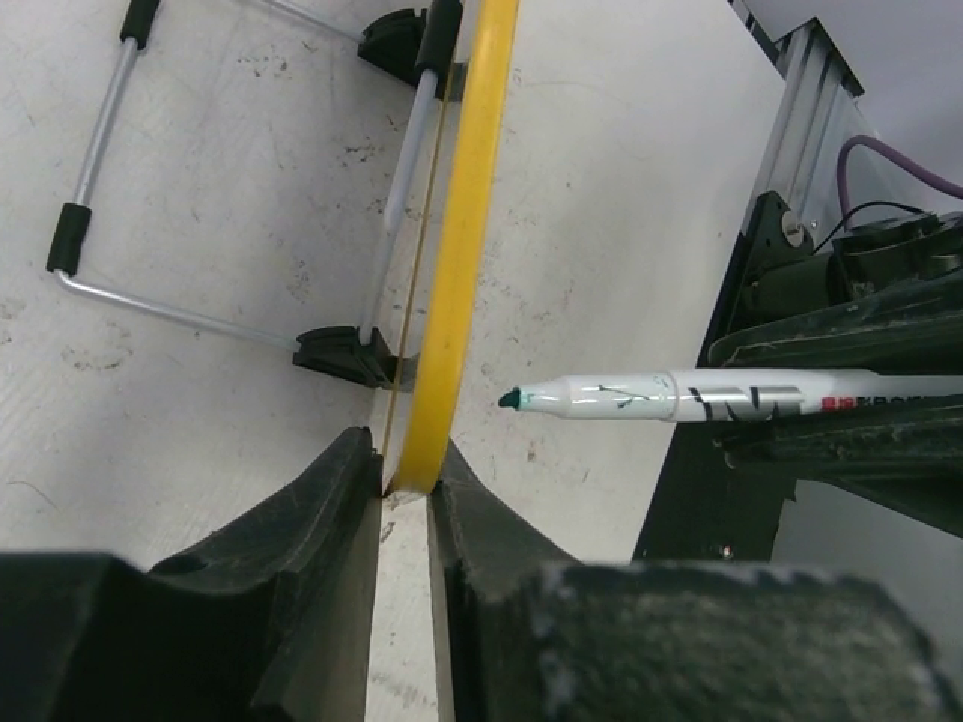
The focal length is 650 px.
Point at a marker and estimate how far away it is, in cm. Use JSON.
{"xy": [697, 394], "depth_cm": 11.6}
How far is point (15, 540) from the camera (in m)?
0.226
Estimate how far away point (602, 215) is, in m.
0.408
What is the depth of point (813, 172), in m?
0.562
